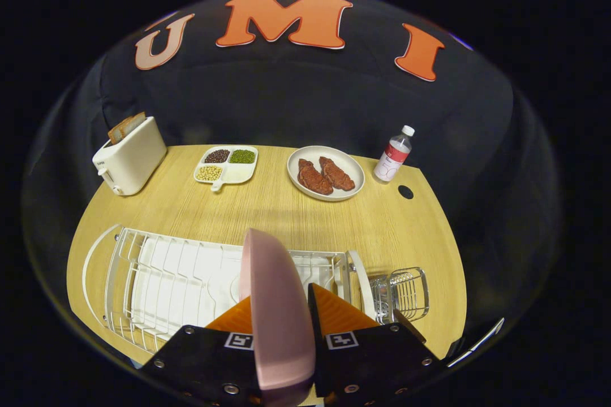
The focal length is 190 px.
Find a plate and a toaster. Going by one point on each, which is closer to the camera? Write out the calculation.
Plate: pixel (309, 153), depth ≈ 48.3 cm
Toaster: pixel (141, 150), depth ≈ 31.2 cm
Depths: 31.2 < 48.3
Closer to the camera: toaster
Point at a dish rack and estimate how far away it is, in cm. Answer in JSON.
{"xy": [173, 275], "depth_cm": 24.6}
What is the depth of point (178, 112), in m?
0.441
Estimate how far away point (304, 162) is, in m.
0.452
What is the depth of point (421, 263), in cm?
31.2
